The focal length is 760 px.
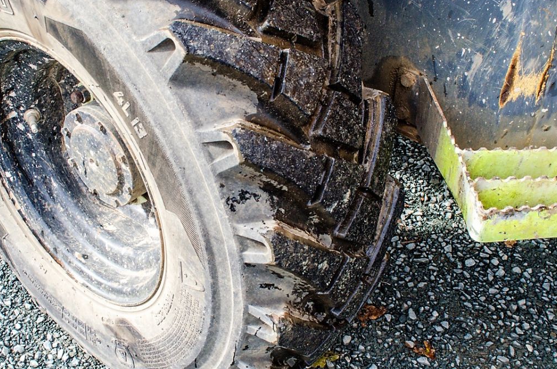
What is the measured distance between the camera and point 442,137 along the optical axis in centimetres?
175

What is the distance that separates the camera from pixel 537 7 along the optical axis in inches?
61.4

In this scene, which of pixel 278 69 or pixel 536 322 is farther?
pixel 536 322

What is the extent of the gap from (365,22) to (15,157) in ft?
3.93

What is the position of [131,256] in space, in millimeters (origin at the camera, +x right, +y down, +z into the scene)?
(-449, 221, 2302)

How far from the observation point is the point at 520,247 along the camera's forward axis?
2.86m

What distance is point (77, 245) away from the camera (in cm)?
237

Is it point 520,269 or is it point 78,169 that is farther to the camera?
point 520,269

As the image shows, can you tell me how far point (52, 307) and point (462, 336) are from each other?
1320 mm

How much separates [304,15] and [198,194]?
1.51 feet

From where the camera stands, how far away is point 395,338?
8.22 feet

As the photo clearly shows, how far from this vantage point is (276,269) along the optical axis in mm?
1634

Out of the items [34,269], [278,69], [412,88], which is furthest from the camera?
[34,269]

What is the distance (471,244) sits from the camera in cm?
283

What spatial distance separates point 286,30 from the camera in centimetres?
162

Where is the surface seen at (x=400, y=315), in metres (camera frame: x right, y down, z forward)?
(0.40, 0.43, 2.58)

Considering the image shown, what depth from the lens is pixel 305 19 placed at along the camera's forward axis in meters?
1.66

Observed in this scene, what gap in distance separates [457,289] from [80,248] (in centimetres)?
129

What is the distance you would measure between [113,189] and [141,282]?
0.31m

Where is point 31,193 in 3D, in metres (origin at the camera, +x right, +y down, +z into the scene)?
(-0.80, 0.03, 2.40)

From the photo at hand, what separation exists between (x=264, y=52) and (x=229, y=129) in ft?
0.61

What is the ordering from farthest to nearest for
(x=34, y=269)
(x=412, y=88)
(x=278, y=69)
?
(x=34, y=269)
(x=412, y=88)
(x=278, y=69)
